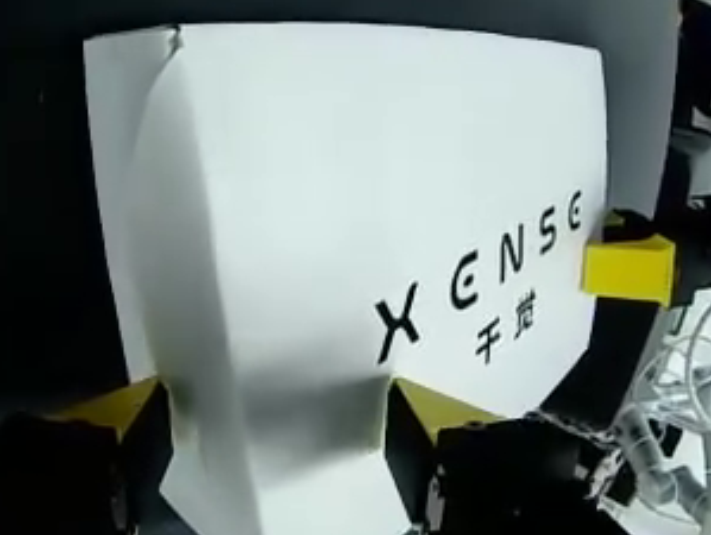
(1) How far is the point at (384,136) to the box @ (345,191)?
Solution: about 16 millimetres
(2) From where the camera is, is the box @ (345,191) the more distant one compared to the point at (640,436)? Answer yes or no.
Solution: no
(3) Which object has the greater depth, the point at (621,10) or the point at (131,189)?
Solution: the point at (621,10)
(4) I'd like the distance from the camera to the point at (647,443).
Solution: about 1494 millimetres
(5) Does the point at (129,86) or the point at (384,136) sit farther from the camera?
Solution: the point at (384,136)
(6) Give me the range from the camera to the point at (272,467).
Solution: about 102 millimetres
